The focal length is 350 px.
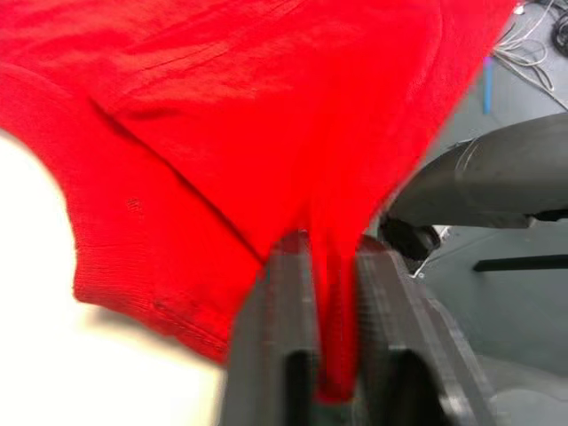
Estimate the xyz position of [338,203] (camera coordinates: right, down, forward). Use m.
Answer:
(0.013, -0.002, 0.082)

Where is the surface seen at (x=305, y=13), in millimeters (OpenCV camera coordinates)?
(9, -80, 140)

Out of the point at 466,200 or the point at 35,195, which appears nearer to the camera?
the point at 35,195

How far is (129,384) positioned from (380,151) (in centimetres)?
9.0

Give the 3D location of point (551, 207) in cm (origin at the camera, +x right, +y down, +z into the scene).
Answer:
(23.4, -0.4, 30.2)

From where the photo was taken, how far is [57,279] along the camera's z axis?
4.02 inches

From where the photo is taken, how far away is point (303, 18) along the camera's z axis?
139 mm

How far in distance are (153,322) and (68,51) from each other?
4.79 inches

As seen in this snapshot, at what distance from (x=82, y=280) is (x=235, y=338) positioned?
0.061m

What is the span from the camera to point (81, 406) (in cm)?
9.3

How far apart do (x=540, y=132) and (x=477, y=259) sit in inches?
26.52

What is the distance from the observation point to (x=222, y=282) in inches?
3.78

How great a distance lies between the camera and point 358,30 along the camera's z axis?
0.125 metres

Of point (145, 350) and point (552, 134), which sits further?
point (552, 134)

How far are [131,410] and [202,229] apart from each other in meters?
0.051

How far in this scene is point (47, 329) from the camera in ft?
0.323

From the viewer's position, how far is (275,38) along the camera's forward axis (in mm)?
137

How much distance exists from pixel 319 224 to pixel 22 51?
151mm

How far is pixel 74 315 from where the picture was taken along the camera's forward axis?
98mm

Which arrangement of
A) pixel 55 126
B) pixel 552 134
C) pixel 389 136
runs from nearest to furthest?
pixel 389 136
pixel 55 126
pixel 552 134

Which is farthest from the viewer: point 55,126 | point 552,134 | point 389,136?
point 552,134

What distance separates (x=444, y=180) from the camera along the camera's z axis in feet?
1.248
